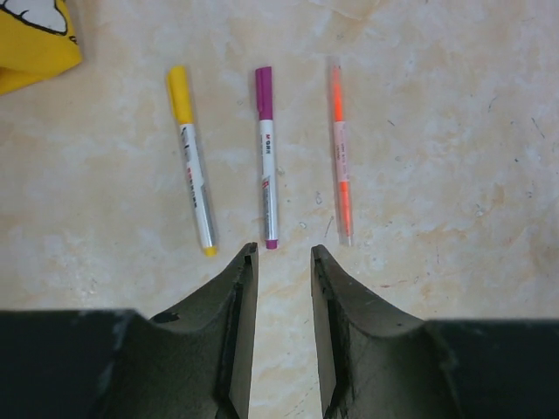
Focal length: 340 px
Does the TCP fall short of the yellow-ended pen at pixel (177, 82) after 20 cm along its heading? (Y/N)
N
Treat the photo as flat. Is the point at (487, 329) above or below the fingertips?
below
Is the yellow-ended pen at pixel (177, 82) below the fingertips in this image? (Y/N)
N
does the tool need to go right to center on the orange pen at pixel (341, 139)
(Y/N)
Y
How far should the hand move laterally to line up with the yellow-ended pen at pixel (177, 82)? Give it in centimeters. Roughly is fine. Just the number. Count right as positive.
-8
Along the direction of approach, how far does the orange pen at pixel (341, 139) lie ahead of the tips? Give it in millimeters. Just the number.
139
